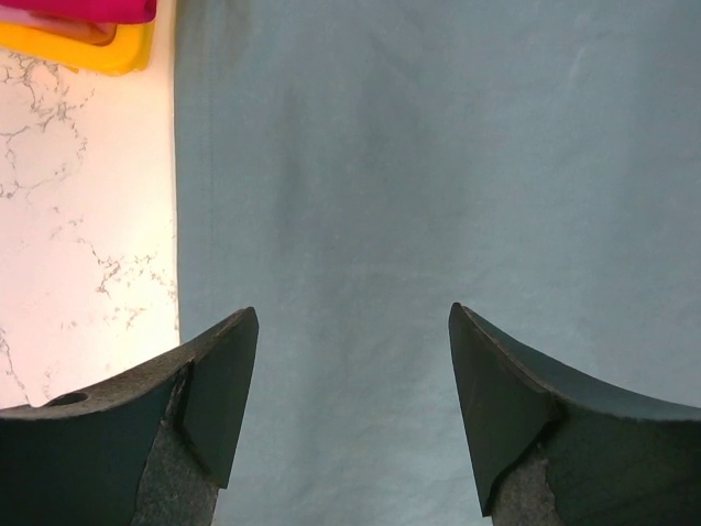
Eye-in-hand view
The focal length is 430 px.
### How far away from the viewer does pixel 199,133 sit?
11.3 in

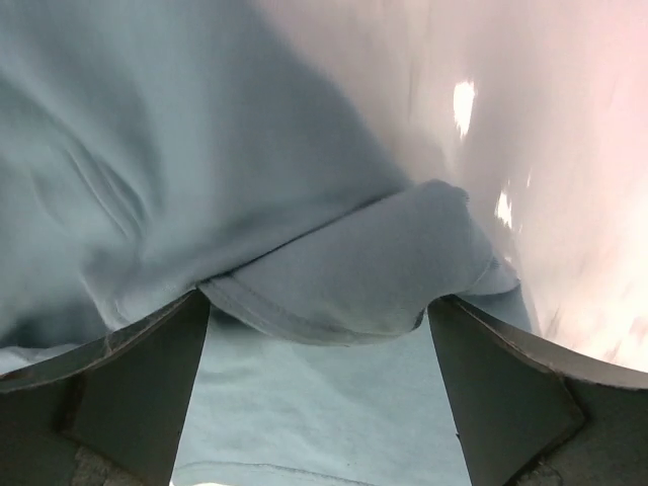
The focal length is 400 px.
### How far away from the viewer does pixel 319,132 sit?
5.0 in

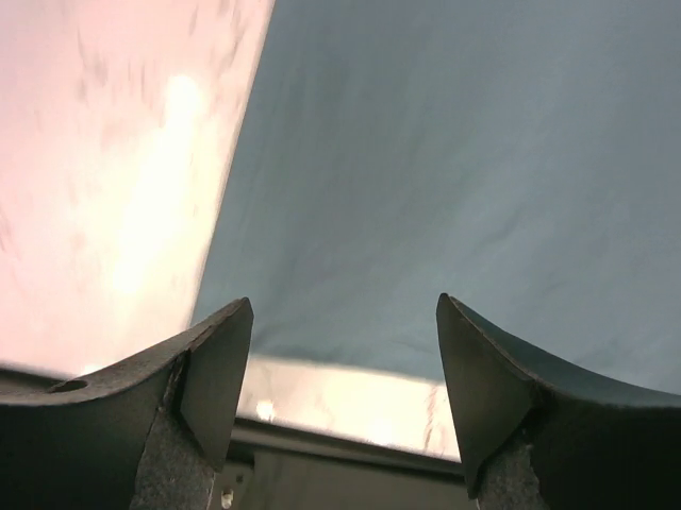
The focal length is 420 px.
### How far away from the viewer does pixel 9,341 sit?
11.1 in

